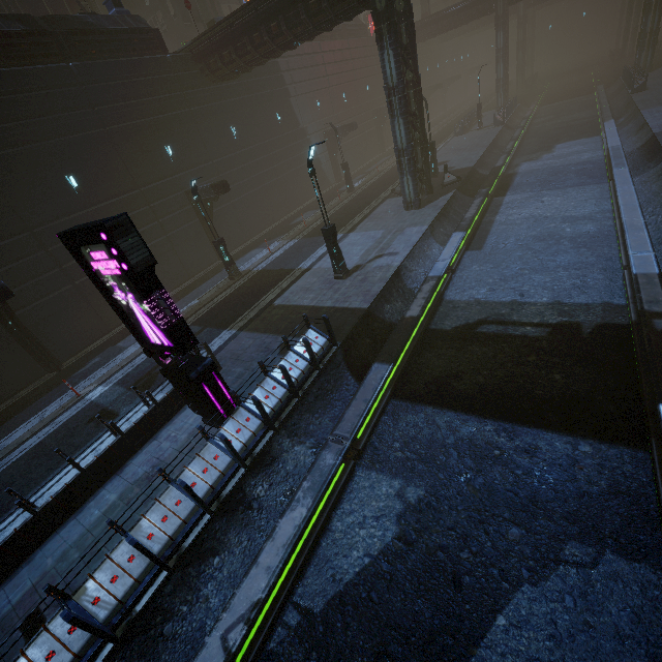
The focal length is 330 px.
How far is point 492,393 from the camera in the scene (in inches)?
365

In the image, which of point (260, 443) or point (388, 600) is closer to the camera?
point (388, 600)

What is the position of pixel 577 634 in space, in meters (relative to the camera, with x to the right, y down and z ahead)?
(3.86, 4.75, 5.18)

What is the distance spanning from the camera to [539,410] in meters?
8.46

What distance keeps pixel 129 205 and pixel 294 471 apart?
59.9 ft

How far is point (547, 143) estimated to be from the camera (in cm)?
2841

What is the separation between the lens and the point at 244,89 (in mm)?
24828

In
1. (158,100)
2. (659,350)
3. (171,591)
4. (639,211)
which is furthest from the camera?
(158,100)

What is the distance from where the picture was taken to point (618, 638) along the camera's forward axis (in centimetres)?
503

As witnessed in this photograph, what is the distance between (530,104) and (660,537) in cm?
5758

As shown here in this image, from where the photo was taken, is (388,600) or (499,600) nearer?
(499,600)

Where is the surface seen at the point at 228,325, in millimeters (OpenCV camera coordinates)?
(-4688, -259, 15078)

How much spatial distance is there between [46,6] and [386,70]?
24793 millimetres

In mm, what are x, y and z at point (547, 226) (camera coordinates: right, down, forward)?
(10690, -5179, 16328)

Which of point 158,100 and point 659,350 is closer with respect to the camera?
point 659,350

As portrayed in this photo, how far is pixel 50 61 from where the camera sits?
52.7 feet

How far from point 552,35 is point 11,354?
113m

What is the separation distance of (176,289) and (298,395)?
15.7m

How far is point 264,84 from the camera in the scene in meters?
26.4

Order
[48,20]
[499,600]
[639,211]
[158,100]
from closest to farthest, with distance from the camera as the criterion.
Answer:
[499,600], [639,211], [48,20], [158,100]

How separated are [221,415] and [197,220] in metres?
18.0

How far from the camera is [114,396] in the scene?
12867 mm

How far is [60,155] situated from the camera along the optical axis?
16172 mm
